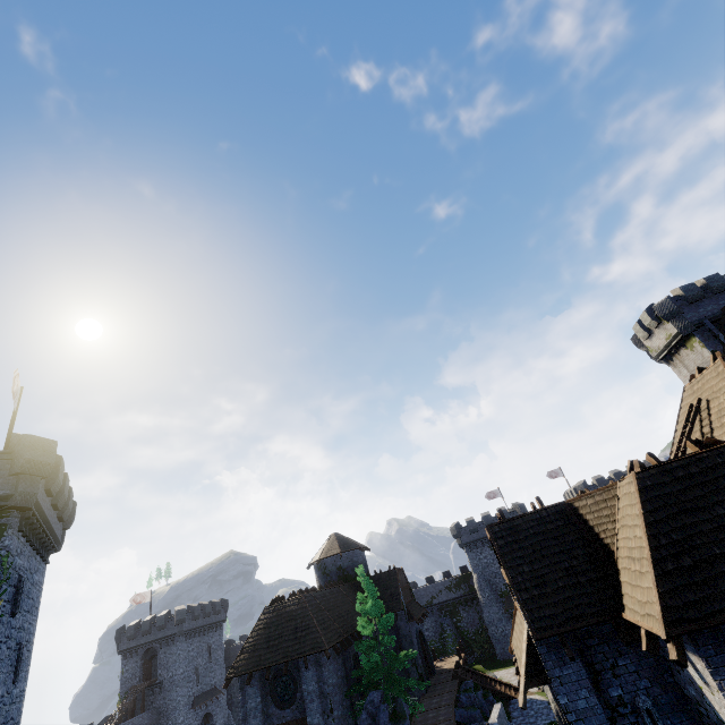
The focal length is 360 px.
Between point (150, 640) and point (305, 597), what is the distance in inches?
1692

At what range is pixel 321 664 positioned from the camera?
22266mm

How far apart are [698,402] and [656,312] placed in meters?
25.2

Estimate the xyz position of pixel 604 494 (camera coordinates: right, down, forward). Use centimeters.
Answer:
(824, 449, 1234)

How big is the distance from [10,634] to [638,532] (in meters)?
25.5

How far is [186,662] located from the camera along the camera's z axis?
50375 mm

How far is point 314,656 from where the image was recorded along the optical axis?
22531 millimetres

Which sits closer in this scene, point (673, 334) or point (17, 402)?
point (17, 402)

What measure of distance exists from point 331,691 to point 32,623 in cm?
1728

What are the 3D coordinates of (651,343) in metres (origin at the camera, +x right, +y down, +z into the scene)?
(30.04, -1.94, 37.62)

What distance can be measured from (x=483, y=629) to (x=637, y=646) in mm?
53437

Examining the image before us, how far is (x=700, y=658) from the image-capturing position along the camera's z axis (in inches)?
305

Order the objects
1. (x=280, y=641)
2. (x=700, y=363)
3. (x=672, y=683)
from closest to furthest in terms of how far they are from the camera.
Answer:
1. (x=672, y=683)
2. (x=280, y=641)
3. (x=700, y=363)

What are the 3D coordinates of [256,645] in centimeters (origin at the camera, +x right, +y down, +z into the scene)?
(-702, 1874, 2403)

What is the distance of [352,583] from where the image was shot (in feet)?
114

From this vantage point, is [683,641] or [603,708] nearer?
[683,641]

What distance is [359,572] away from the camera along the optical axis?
26938 millimetres

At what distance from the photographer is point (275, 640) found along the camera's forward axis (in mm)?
23766

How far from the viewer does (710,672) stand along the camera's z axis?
7594 mm

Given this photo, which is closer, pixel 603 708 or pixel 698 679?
pixel 698 679

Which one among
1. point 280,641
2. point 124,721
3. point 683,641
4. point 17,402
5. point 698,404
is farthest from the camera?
point 124,721

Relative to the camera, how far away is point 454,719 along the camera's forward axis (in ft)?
74.6

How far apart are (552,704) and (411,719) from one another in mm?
19422
